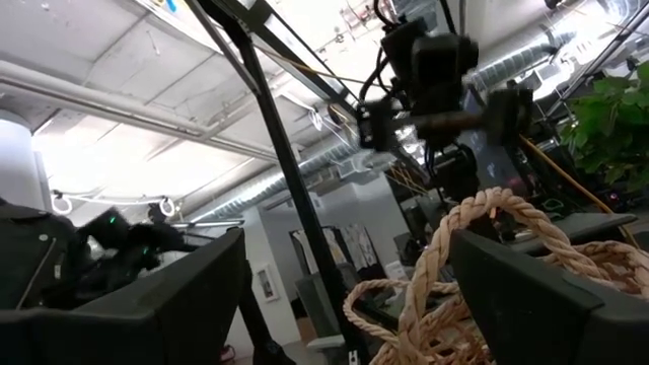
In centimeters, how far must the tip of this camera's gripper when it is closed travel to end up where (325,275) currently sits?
69.6

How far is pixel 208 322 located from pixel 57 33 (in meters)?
3.066

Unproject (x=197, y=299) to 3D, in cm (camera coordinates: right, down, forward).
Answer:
(-2.7, 2.5, 7.1)

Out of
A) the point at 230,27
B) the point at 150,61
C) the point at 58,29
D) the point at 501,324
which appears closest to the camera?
the point at 501,324

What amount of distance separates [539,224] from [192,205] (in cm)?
553.3

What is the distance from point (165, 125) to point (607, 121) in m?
3.568

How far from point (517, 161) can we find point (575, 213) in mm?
532

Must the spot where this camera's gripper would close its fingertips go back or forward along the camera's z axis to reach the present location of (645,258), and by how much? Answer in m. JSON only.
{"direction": "forward", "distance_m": 0.110}

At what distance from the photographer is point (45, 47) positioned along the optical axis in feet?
7.660

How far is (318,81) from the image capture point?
2.435m

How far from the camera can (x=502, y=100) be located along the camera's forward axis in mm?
328

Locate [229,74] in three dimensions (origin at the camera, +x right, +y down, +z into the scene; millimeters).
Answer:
(-944, -1129, 3366)

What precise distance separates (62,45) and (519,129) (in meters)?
3.070

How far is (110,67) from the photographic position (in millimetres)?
2698

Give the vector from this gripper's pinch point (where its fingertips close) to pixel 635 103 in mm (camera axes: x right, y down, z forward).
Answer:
(426, -130, 343)

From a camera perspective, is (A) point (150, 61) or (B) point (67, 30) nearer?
(B) point (67, 30)

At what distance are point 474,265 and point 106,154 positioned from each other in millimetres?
4267

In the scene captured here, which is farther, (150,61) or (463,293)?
(150,61)

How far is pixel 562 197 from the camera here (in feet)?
4.439

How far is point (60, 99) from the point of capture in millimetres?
2504

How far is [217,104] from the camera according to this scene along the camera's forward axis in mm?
3693

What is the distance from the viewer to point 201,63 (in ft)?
10.079

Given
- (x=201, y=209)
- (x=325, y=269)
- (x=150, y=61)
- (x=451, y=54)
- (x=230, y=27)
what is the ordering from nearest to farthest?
1. (x=451, y=54)
2. (x=325, y=269)
3. (x=230, y=27)
4. (x=150, y=61)
5. (x=201, y=209)

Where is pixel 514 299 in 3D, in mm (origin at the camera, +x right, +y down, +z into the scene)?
(46, 28, 78)

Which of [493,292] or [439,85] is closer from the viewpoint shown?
[493,292]

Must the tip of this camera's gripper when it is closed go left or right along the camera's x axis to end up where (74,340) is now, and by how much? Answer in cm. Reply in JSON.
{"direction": "left", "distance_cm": 4.1}

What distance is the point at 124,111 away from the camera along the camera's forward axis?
296.7 centimetres
